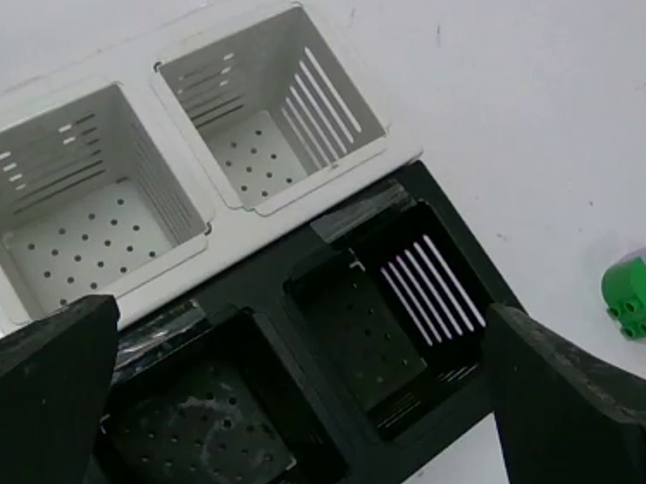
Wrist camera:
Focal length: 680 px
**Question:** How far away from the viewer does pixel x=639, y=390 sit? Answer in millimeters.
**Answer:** 93 mm

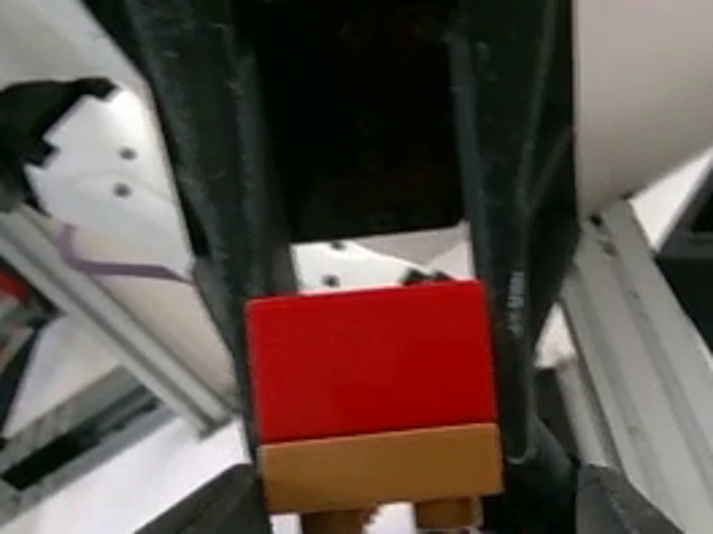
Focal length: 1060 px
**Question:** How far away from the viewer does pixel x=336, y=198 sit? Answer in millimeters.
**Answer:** 230 mm

